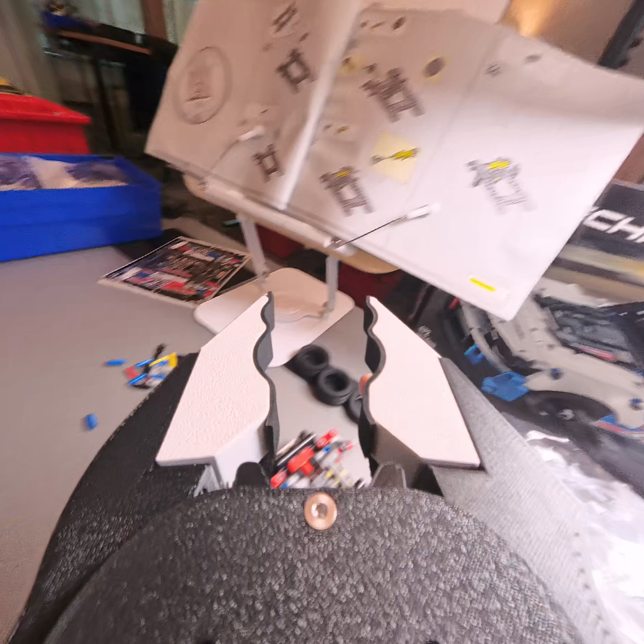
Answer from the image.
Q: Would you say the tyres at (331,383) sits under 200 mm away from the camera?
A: No.
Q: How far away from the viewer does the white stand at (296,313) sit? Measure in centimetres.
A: 42.4 cm.
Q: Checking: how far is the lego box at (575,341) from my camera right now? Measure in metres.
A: 0.265 m.
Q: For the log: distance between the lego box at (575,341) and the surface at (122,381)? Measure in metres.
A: 0.467 m.
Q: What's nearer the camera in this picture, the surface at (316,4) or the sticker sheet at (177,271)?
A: The surface at (316,4).
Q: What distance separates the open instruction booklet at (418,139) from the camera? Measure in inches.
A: 9.2 in.
